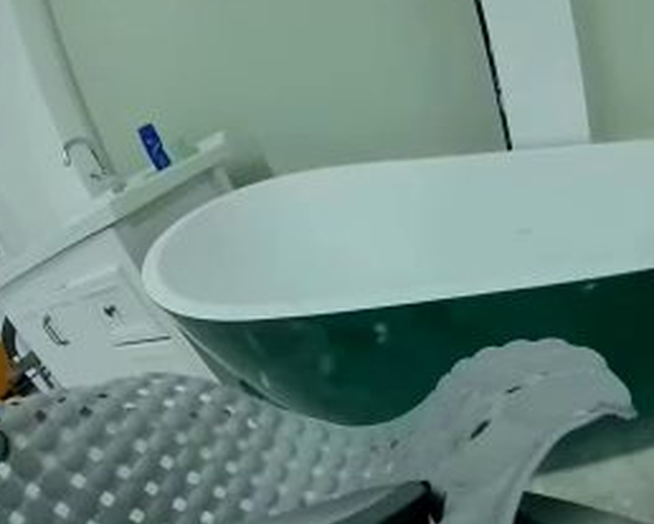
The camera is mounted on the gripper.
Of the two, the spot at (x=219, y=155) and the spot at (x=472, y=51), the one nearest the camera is the spot at (x=472, y=51).
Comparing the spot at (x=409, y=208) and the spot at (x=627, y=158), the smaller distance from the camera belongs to the spot at (x=627, y=158).
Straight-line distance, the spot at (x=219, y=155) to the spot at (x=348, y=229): 473 mm.
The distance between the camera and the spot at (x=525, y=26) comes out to 708 mm.
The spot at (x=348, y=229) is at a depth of 967 mm.
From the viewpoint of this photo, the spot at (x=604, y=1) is 670 mm away.
